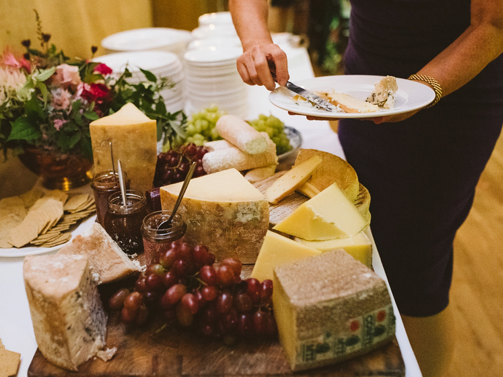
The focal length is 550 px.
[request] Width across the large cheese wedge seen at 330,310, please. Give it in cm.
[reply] 13.5 centimeters
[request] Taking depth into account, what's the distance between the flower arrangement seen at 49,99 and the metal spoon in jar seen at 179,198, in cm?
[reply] 40.6 centimeters
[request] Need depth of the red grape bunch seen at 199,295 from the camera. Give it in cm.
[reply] 66.7 centimeters
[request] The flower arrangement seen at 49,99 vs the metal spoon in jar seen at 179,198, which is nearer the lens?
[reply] the metal spoon in jar
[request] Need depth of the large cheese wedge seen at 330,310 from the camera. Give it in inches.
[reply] 24.0 inches
